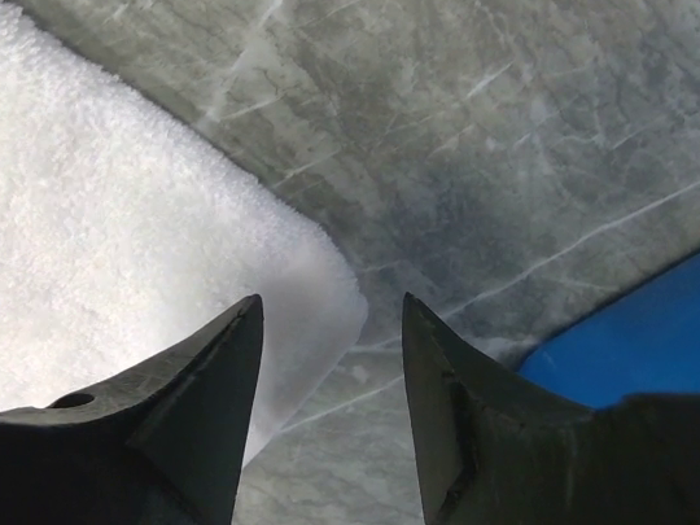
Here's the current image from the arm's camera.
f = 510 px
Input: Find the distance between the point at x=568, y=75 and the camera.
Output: 162 mm
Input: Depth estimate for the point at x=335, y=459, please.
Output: 224 mm
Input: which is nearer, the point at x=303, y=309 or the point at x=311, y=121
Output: The point at x=311, y=121
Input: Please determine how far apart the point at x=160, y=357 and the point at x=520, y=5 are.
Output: 139 mm
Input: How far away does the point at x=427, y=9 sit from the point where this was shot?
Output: 145 mm
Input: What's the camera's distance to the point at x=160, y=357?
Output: 97 mm
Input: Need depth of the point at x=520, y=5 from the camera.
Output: 149 mm
